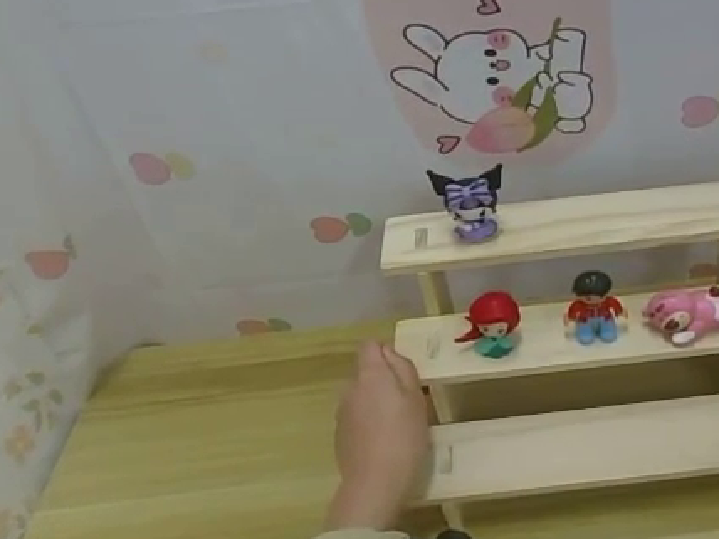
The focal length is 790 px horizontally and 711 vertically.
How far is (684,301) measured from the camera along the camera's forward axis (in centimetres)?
51.7

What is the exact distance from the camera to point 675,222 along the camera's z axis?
543 mm

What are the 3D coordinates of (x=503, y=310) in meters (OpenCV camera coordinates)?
(0.098, 0.032, 0.535)

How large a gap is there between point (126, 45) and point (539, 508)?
1.488 feet

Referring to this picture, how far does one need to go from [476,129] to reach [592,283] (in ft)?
0.560

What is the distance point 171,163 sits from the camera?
65.5 cm

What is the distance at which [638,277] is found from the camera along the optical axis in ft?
2.369

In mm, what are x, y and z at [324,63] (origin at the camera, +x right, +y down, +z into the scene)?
(-25, -165, 579)

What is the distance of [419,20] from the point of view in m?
0.542

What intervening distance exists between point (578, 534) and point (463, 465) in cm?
9.5

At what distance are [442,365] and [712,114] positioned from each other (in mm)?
297

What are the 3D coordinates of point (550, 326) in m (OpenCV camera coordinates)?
(0.140, 0.048, 0.574)

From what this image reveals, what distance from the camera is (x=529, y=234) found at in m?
0.570

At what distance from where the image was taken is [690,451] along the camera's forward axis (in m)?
0.522

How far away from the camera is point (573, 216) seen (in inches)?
22.82

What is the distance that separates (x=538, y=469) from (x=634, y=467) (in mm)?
66

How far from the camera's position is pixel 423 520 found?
56.6 cm
